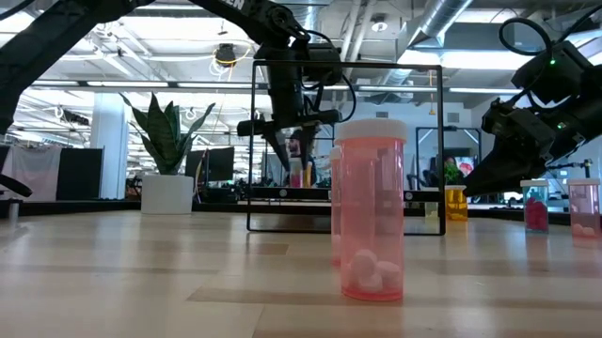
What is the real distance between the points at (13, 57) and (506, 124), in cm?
63.4
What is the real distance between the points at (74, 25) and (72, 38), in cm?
2.2
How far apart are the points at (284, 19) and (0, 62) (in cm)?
38.9
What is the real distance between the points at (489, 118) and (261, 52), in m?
0.368
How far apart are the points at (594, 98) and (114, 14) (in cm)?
68.0
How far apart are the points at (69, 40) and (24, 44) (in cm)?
5.1
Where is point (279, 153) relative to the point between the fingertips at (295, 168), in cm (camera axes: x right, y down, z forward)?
-2.8, -2.7, -1.6
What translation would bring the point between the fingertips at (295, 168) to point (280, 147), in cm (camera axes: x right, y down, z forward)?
-2.7, -3.7, -1.6
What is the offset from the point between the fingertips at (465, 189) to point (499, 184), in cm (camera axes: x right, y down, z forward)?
5.5, -0.6, 0.7
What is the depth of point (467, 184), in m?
0.421
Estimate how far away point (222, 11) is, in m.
0.511
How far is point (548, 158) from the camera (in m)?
0.392
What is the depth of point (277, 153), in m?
0.551
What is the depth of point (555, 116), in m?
0.404
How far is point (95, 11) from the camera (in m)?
0.436
